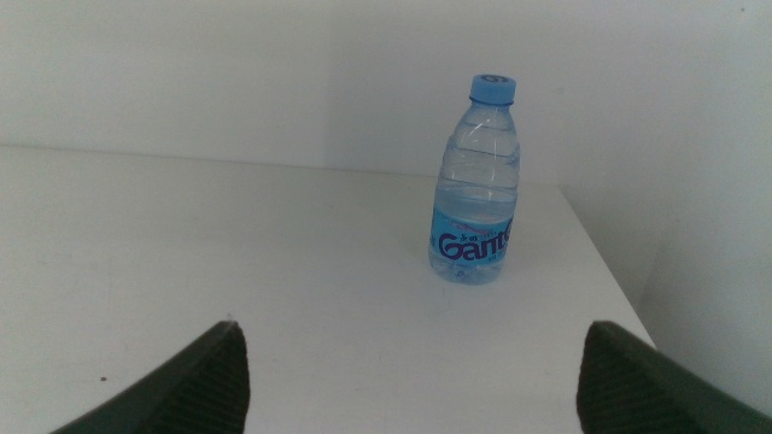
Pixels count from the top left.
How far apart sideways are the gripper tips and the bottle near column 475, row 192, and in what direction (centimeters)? 6.1 to the right
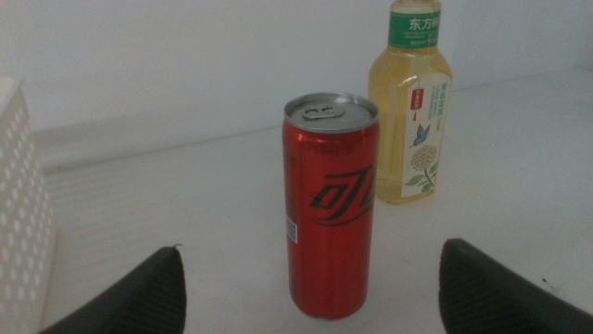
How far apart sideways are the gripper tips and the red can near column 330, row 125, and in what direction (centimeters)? 1.4 to the right
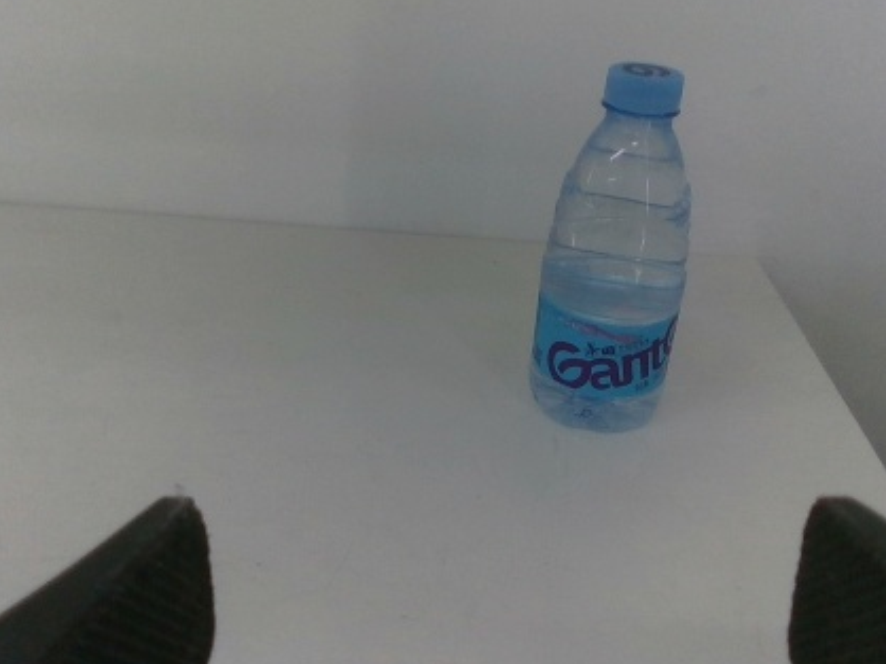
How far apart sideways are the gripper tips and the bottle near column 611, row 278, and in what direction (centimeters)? 6.1 to the right
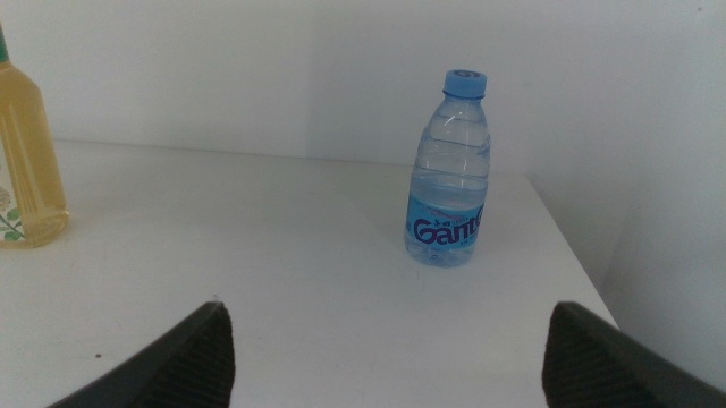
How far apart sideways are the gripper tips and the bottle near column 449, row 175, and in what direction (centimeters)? 6.2 to the right
